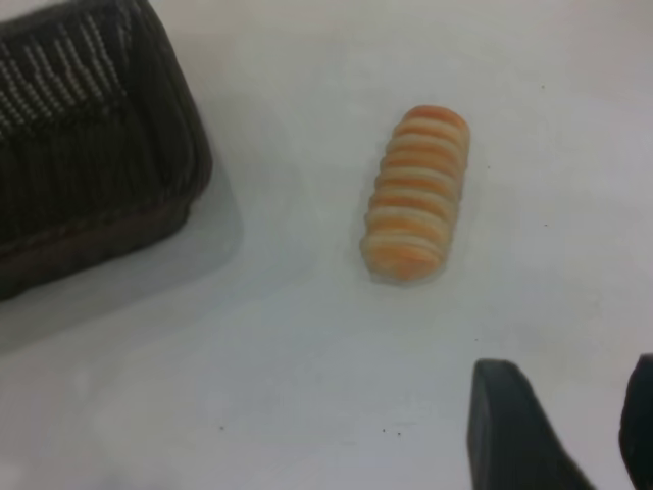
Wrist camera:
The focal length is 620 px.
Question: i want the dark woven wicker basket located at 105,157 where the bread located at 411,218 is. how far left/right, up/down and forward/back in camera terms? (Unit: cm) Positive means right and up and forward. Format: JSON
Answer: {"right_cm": 23.7, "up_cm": -5.3, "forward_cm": -7.2}

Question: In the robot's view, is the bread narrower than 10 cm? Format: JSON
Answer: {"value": true}

